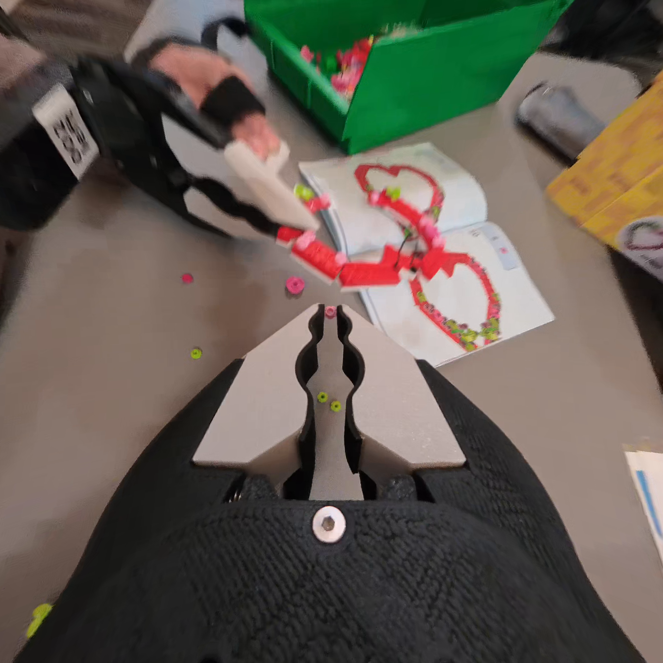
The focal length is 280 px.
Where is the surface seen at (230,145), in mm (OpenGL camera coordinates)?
(-55, 102, -152)

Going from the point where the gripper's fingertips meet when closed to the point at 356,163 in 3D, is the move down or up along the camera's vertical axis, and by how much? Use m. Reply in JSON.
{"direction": "up", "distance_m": 0.172}

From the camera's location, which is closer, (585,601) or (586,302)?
(585,601)

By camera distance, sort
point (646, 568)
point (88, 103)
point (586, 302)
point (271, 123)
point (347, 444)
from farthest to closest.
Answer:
point (271, 123) > point (586, 302) > point (646, 568) > point (88, 103) > point (347, 444)

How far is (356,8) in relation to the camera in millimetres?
368

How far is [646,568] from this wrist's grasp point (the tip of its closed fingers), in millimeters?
288

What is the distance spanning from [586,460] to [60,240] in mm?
468

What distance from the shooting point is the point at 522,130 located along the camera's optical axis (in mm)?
374

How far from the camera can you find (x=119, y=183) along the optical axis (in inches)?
10.51

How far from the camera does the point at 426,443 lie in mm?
68

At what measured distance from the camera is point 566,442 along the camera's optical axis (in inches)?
8.77

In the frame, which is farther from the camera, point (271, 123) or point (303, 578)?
point (271, 123)

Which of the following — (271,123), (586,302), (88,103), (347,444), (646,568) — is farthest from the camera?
(271,123)

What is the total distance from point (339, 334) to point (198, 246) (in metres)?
0.188

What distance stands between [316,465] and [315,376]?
2.51 inches

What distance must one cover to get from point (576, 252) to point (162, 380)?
1.380 feet

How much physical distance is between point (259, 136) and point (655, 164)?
0.347 meters

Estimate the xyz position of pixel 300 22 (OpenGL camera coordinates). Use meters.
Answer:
(-0.038, 0.384, -0.346)

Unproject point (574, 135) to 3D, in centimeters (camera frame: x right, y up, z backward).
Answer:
(31.3, 25.2, -35.8)

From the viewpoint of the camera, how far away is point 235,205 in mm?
195

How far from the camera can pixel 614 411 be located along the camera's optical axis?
9.36 inches

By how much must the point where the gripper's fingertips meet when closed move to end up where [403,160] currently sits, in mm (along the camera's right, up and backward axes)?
(81, 179, -160)

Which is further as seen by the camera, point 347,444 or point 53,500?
point 53,500

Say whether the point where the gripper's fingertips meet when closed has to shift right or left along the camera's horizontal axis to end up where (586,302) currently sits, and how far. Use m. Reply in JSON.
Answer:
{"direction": "right", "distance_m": 0.256}

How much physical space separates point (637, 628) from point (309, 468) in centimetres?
23.6

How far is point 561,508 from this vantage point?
20.4 cm

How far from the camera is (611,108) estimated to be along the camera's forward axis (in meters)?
0.420
